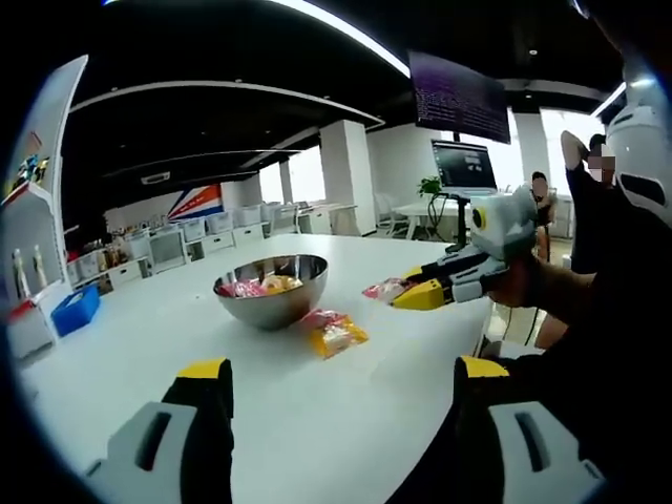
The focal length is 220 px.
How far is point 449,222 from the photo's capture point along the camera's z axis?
3.09 metres

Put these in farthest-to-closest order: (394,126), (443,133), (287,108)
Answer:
(394,126)
(443,133)
(287,108)

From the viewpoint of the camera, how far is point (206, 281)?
620 mm

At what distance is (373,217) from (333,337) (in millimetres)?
4608

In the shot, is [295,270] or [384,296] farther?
[295,270]

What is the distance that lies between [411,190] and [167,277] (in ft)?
15.80

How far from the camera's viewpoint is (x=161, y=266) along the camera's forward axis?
1704 mm

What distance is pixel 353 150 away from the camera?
4.15 m

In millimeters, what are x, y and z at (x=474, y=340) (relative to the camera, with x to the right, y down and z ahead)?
(177, 116, 249)

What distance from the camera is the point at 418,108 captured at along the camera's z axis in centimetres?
65.9

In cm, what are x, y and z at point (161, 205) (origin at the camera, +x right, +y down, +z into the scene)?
(-647.7, -178.5, 569.2)

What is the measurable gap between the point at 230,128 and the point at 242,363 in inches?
181.05

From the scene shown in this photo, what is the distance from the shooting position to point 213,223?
2.17 m

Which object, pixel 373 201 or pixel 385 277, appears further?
pixel 373 201

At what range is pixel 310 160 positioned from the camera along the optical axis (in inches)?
217.68

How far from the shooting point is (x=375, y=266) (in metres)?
0.59

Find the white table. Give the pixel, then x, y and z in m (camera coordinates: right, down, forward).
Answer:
(347,420), at (0.003, 0.159, 0.170)

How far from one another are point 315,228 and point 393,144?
307.8 centimetres
